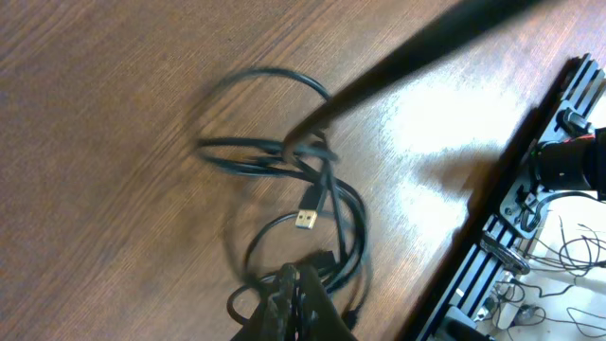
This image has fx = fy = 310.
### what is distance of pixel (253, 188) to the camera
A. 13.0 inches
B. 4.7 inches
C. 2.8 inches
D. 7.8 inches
A. 13.0 inches

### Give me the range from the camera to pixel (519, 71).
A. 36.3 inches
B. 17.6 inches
B. 17.6 inches

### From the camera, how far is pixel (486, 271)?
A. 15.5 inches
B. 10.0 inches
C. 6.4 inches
A. 15.5 inches

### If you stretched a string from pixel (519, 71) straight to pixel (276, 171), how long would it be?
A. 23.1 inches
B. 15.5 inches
B. 15.5 inches

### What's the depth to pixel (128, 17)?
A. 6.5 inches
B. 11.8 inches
B. 11.8 inches

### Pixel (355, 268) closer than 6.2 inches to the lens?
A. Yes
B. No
B. No

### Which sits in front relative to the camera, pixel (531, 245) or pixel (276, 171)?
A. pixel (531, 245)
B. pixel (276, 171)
B. pixel (276, 171)

